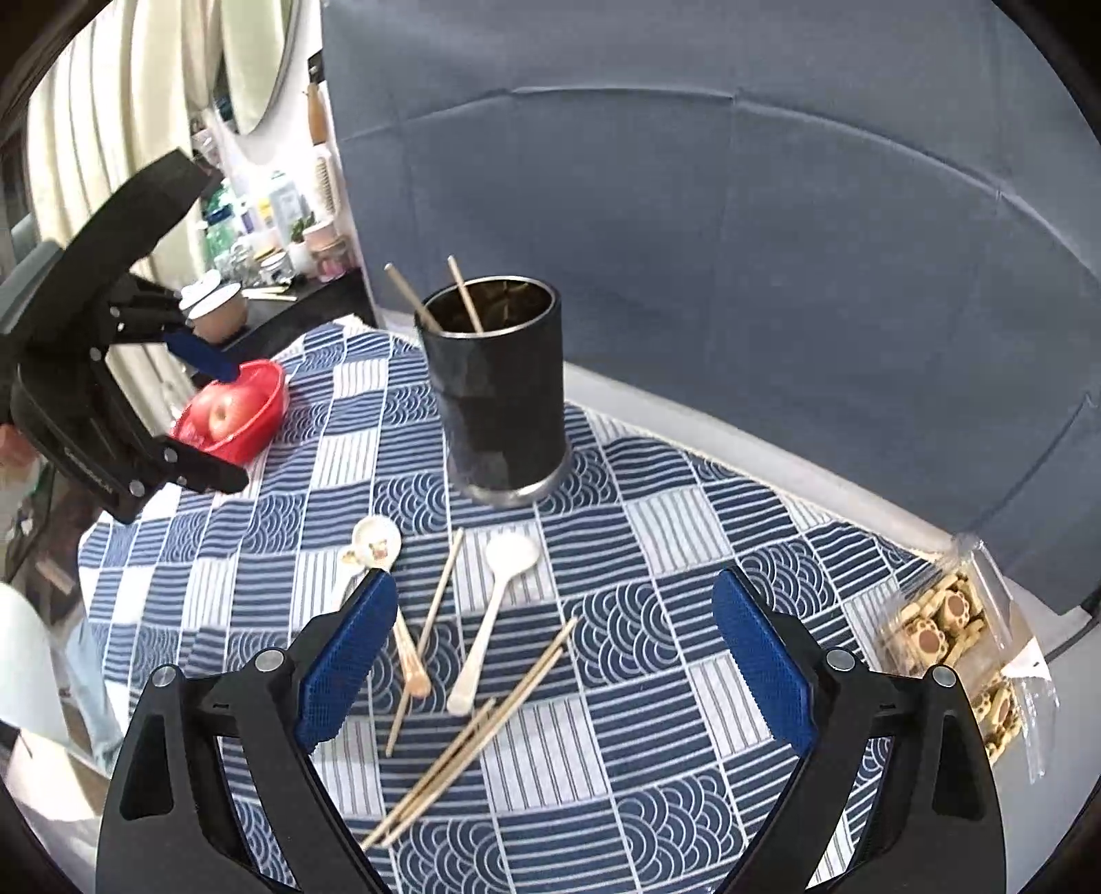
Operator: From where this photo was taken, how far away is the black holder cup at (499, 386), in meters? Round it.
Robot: 0.28 m
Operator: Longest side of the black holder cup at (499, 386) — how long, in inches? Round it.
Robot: 7 in
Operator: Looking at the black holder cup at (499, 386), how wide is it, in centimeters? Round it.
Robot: 9 cm
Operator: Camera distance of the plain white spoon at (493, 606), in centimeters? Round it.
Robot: 29 cm
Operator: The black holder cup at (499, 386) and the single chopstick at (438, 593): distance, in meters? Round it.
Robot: 0.16 m
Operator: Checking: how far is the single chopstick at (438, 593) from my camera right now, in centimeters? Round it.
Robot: 30 cm
